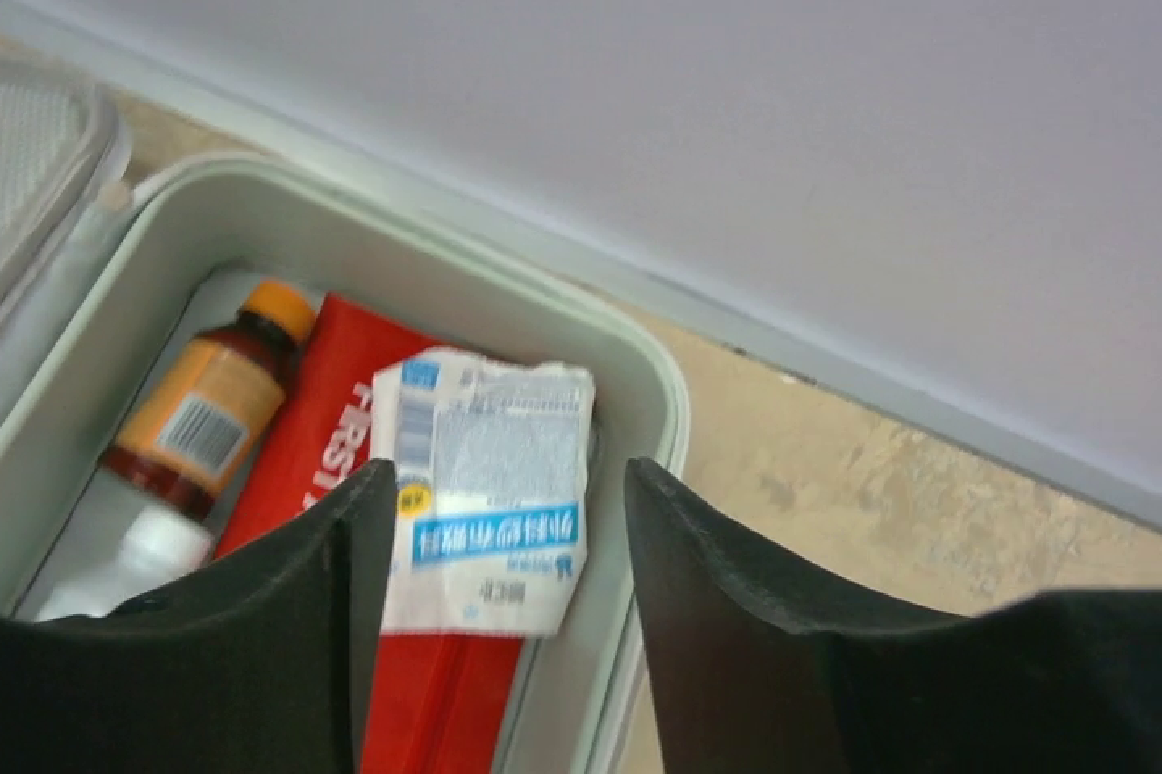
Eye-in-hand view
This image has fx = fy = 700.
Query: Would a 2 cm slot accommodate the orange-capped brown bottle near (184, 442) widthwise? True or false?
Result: false
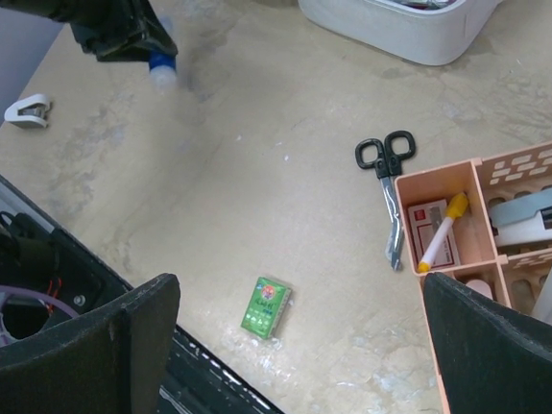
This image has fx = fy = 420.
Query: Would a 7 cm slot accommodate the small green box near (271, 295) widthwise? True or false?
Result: true
